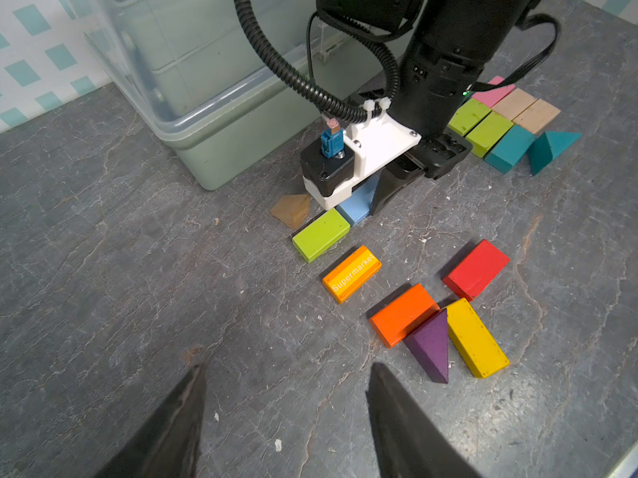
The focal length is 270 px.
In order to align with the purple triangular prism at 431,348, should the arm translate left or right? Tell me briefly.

Right, I think.

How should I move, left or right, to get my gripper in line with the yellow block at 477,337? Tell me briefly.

Right, judging by the image.

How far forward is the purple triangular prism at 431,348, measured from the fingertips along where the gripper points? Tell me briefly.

The purple triangular prism at 431,348: 10 centimeters.

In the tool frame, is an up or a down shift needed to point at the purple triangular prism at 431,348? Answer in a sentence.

Move the gripper down.

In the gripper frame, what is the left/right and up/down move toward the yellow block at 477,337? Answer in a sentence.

It's 17 centimeters to the right and 10 centimeters down.

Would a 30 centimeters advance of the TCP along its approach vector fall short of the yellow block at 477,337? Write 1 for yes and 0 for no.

0

